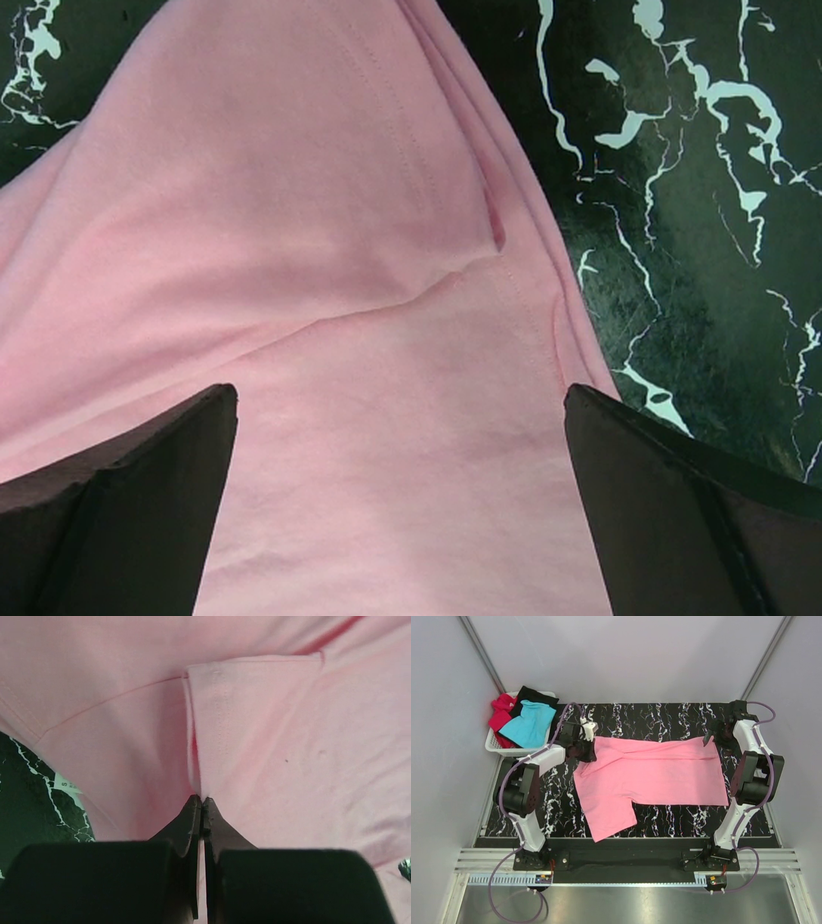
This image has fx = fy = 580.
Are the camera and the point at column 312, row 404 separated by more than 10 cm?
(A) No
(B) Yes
B
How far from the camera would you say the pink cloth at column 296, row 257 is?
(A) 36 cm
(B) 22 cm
B
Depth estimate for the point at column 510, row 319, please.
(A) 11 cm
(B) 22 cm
B
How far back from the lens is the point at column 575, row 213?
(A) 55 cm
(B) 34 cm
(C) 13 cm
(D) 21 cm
D
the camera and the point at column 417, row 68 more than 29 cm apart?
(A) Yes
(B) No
B
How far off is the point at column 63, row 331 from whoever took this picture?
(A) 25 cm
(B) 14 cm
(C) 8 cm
A
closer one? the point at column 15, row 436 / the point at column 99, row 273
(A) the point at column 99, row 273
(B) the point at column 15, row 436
A
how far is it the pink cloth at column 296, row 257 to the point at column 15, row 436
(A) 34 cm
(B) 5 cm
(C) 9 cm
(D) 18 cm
D
